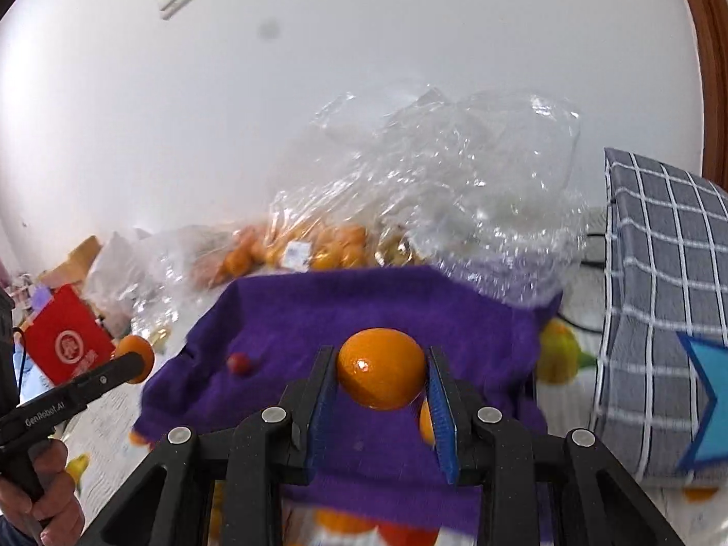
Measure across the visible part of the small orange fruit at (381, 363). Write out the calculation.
Real size ≈ 3.0 cm
Endpoints: (381, 328), (381, 409)
Size in the image = 409 - 328 = 81 px
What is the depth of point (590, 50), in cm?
26.5
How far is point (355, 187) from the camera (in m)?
0.40
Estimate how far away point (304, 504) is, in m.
0.17
